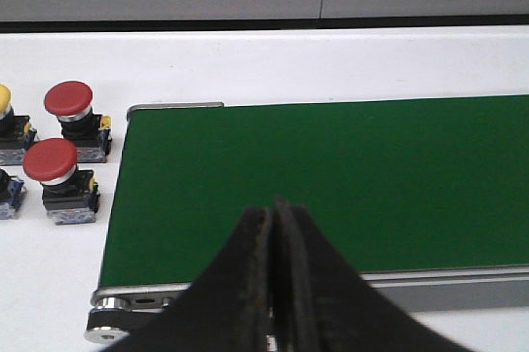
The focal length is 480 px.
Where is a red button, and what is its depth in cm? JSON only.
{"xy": [67, 98], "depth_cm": 39.2}
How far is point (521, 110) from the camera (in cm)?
39.7
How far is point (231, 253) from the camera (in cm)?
8.7
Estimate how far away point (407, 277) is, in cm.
30.7
